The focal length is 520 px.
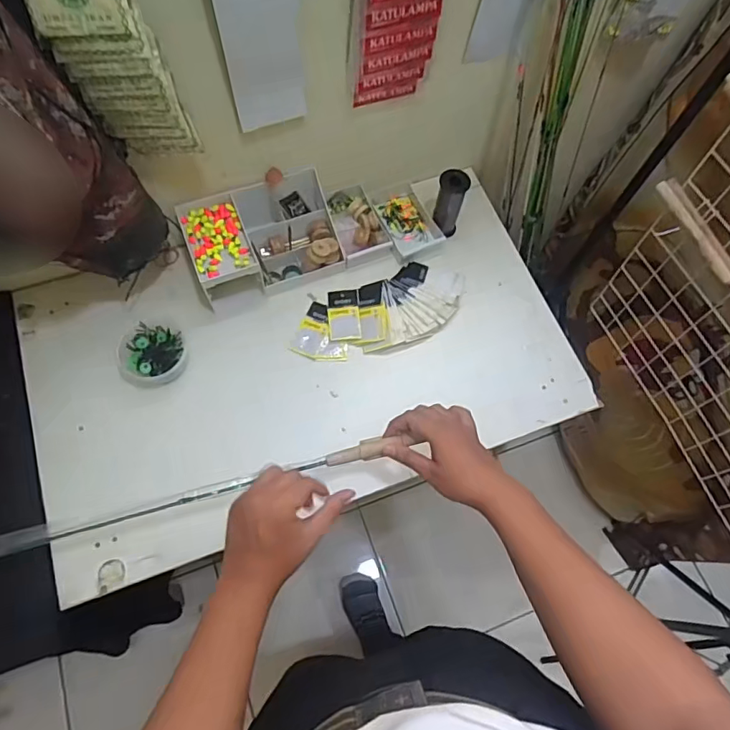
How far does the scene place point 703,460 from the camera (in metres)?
0.981

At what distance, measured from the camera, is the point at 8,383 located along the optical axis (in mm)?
777

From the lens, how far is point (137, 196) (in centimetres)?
66.3

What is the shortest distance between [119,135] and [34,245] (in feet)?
0.550

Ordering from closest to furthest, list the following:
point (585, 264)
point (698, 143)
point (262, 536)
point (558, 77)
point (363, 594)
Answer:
point (262, 536) < point (558, 77) < point (698, 143) < point (585, 264) < point (363, 594)

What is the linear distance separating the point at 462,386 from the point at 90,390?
0.554 meters

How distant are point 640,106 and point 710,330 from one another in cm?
43.7

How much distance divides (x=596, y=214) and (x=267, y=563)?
3.270ft

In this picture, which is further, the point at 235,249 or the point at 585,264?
the point at 585,264

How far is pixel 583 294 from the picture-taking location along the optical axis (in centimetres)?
118.6

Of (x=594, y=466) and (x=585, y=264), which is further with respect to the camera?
(x=594, y=466)

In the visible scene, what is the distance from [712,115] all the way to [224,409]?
93.2cm

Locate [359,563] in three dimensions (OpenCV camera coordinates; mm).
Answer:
(-14, 502, 1315)

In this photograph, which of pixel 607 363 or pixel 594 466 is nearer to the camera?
pixel 607 363

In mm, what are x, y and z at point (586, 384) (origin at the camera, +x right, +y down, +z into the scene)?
(347, 30, 817)

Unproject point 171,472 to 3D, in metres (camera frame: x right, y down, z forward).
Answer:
(-0.276, 0.153, 0.741)

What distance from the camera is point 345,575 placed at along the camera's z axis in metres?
1.297

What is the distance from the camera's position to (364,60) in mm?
674

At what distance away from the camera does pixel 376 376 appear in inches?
31.83

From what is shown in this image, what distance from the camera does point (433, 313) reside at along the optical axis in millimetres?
834

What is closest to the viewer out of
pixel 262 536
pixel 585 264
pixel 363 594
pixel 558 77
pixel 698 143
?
pixel 262 536

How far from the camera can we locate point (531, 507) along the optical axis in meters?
0.512

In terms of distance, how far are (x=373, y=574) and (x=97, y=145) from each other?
43.95 inches
